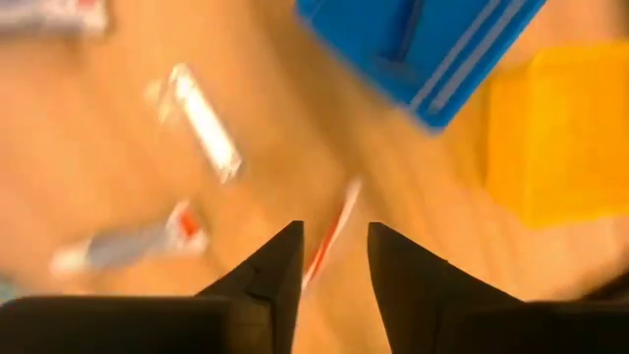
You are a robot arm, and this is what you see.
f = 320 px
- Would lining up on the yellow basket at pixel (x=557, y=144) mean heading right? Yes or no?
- yes
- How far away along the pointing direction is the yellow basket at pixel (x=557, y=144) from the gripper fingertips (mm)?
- 153 mm
